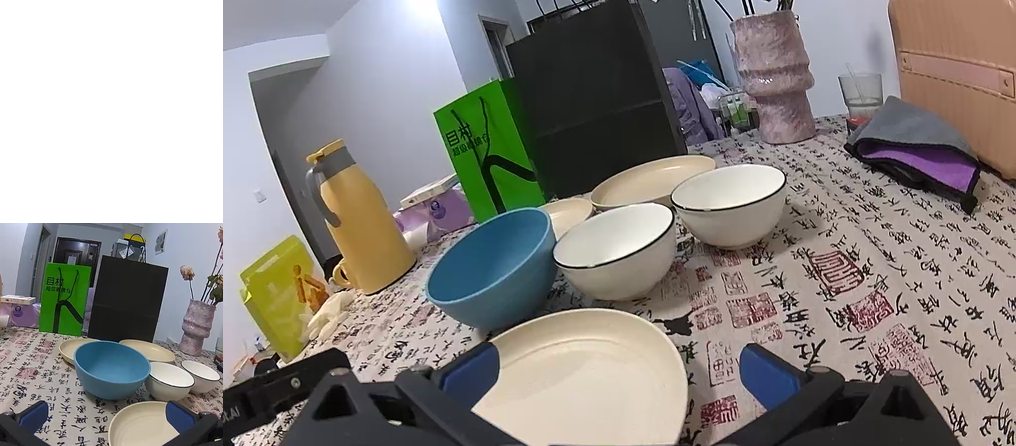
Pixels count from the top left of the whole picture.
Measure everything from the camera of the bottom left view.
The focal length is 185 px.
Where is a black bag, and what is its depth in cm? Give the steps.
Location: (128, 298)
Edges: (94, 295), (160, 308)
Size in pixels = sqrt((160 - 94)**2 + (308 - 295)**2) = 67 px
Physical size ~ 25.7 cm
Distance from the camera = focal length * physical size / size in pixels = 185 * 25.7 / 67 = 71.0 cm
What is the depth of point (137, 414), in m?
0.30
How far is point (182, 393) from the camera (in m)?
0.34
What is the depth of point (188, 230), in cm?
143.2
